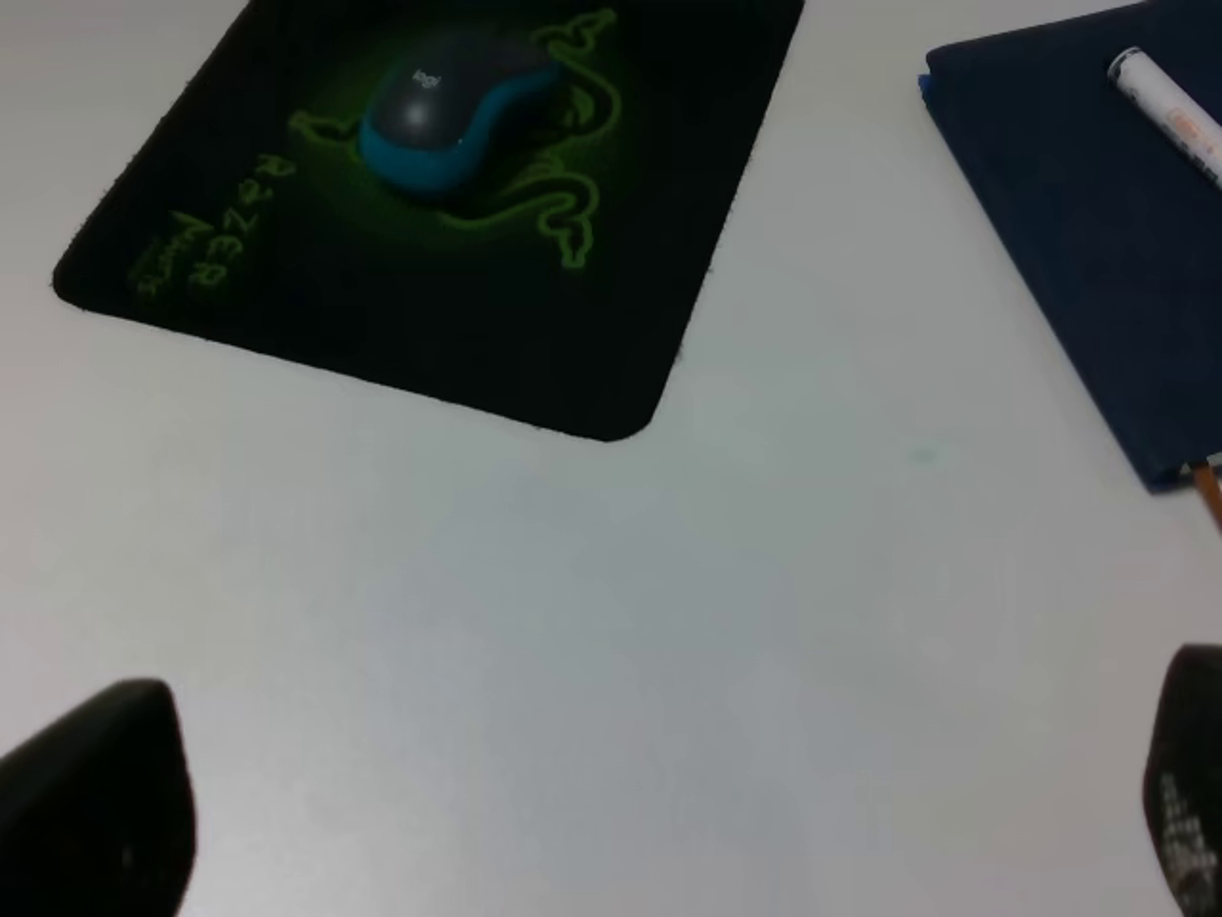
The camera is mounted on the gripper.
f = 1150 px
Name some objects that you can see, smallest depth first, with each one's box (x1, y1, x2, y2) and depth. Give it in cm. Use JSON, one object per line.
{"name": "dark blue notebook", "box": [922, 0, 1222, 489], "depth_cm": 43.1}
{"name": "black mouse pad", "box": [53, 0, 802, 441], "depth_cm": 44.4}
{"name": "blue computer mouse", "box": [359, 27, 561, 197], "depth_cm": 44.9}
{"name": "white marker pen", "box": [1107, 48, 1222, 187], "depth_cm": 45.6}

